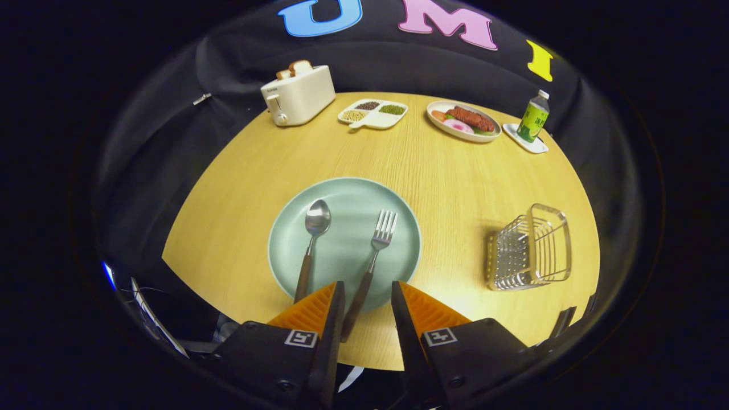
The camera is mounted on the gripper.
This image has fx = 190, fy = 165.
(1) Check if the spot at pixel (351, 276) is closer to camera than the spot at pixel (437, 108).
Solution: yes
(2) How far is the spot at pixel (249, 171) from where the picture was taken? No need to be exact.
Solution: 37cm
(3) In this image, is the spot at pixel (477, 189) over 62cm away from the camera?
Solution: no
(4) Identify whichever of the spot at pixel (286, 297) and the spot at pixel (386, 337) lies farther from the camera.
Solution: the spot at pixel (286, 297)
(5) Please report the distance between the lens and the spot at pixel (488, 110). No need to be exact.
Solution: 46cm
(6) Can you estimate how far the spot at pixel (351, 276) is from the spot at pixel (386, 337)? No need to be exact.
Solution: 10cm
(7) How far apart, point to point, are the spot at pixel (249, 171) and the spot at pixel (477, 189)? No need to be exact.
Solution: 48cm
